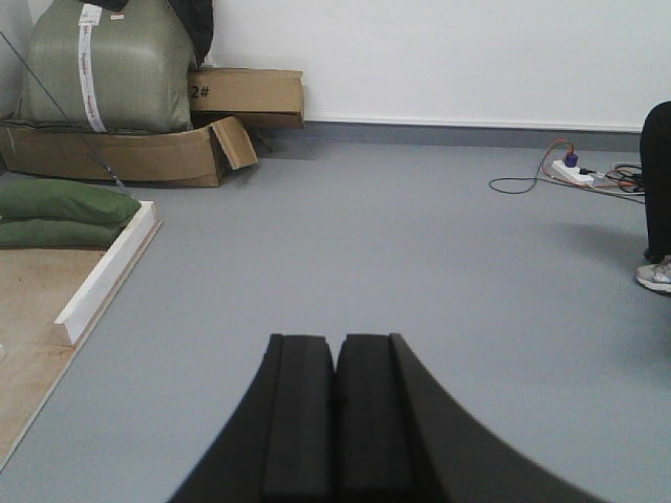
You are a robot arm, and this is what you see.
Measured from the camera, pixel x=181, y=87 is 82.1 inches away.
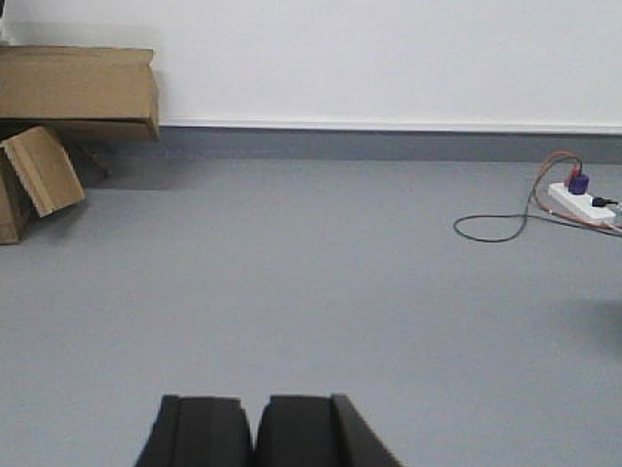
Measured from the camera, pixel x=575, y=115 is 94.6 inches away.
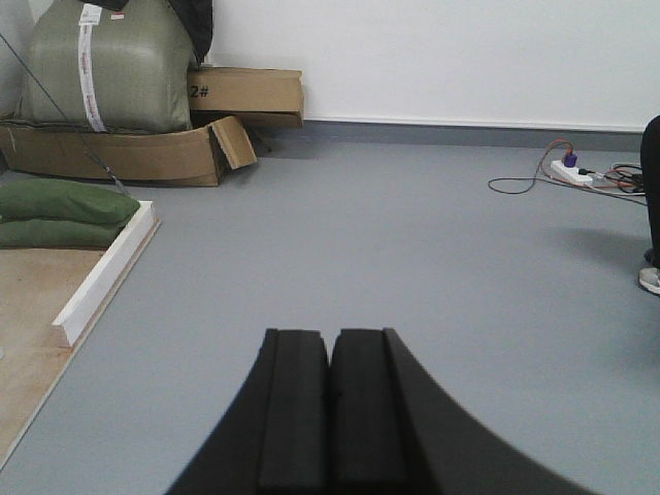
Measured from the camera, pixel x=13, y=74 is 88.2 inches away.
